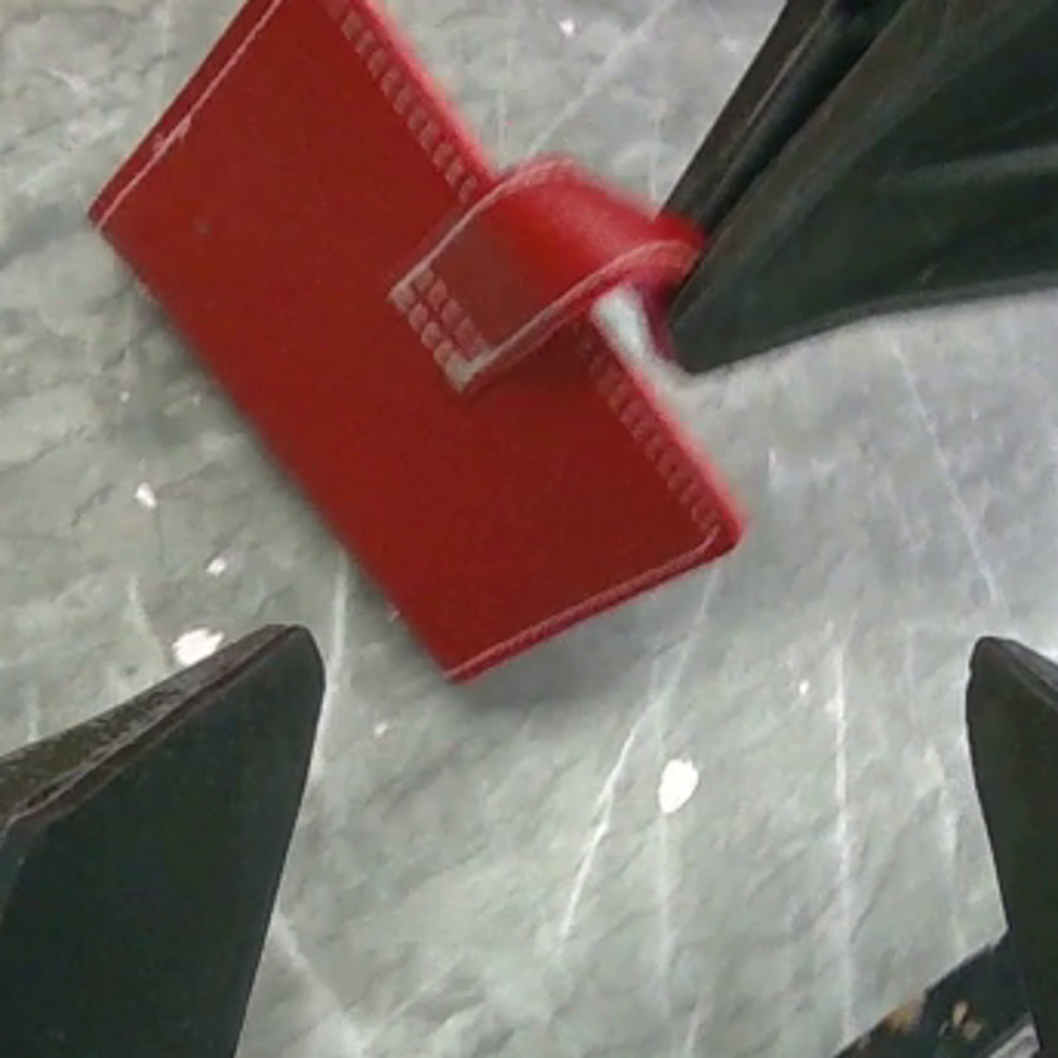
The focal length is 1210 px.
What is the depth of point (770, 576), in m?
0.292
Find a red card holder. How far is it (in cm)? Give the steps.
Pixel: (385, 296)
Edges: (232, 25), (667, 576)
Size in the image = √((667 - 232)² + (576 - 25)²) = 702 px
Actual size ≈ 10.4 cm
Distance = focal length · actual size / size in the image = 1210 · 10.4 / 702 = 17.9 cm
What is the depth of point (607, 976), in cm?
24.9
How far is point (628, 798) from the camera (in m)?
0.260
